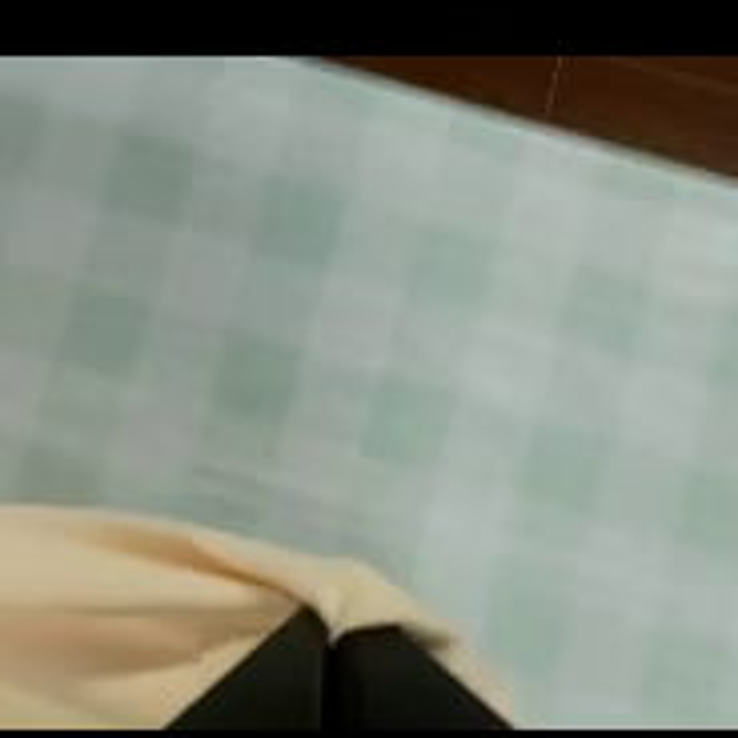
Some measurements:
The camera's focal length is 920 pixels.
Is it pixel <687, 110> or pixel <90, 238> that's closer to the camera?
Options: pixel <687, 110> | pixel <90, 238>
pixel <90, 238>

